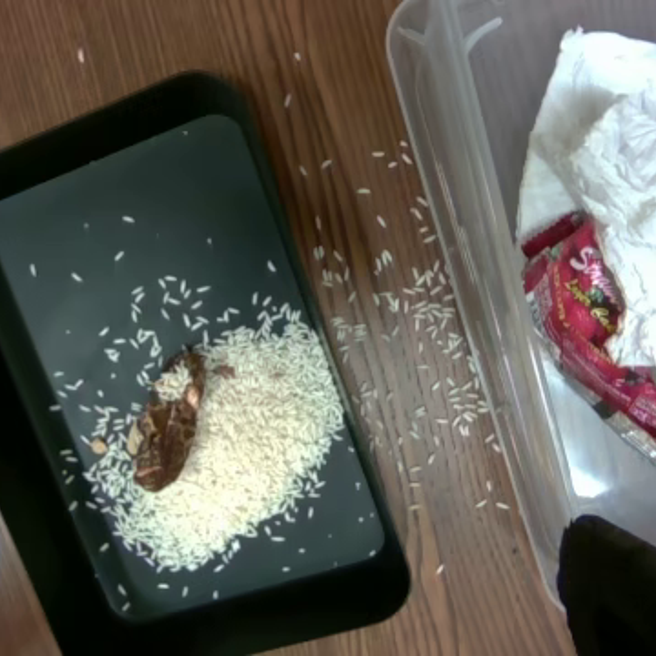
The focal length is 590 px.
end effector tip to the red wrapper at column 573, row 290 distance	0.227 meters
left or right the black tray at column 13, row 321	Left
fingertips to the black tray at column 13, row 321 along approach axis	0.219 meters
